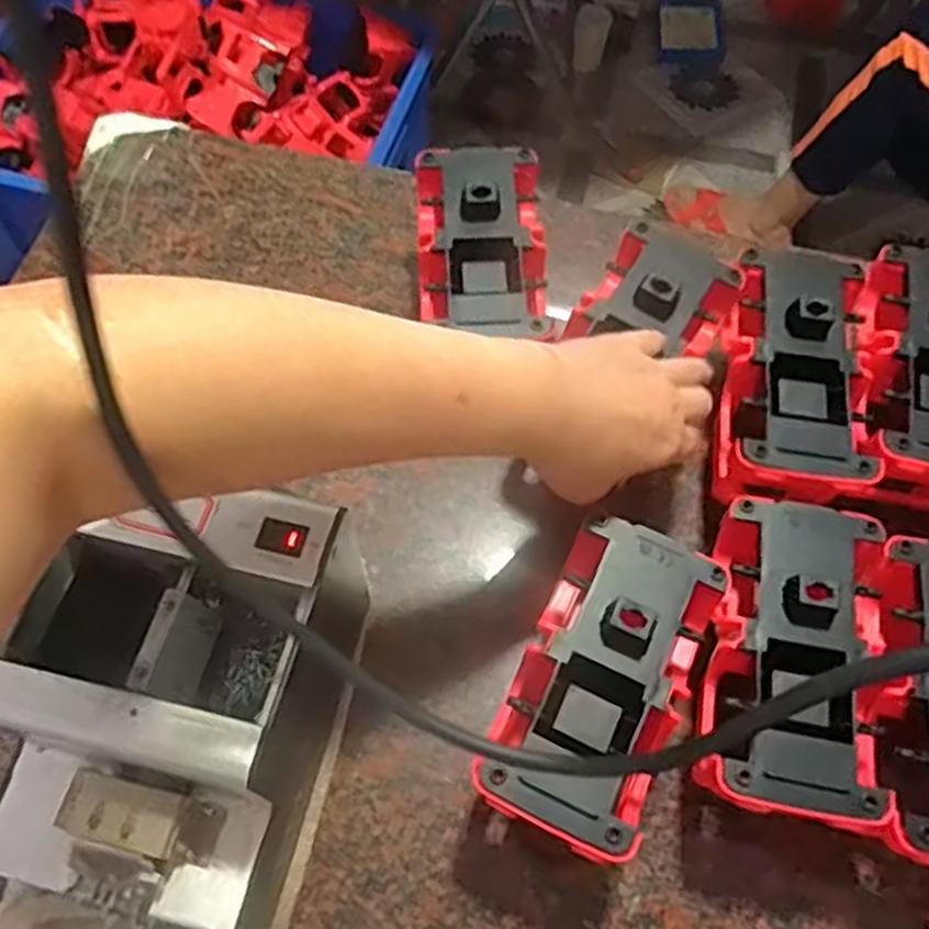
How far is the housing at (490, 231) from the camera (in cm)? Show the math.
Edges: (482, 146), (482, 333)
Real size ~ 11.8 cm
Size in the image = 333 - 146 = 187 px
Focal length ~ 830 px
Depth = focal length * real size / size in the image = 830 * 11.8 / 187 = 52.4 cm
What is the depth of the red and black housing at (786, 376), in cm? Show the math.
Edges: (796, 248), (796, 500)
Real size ~ 14.8 cm
Size in the image = 500 - 248 = 252 px
Depth = focal length * real size / size in the image = 830 * 14.8 / 252 = 48.7 cm
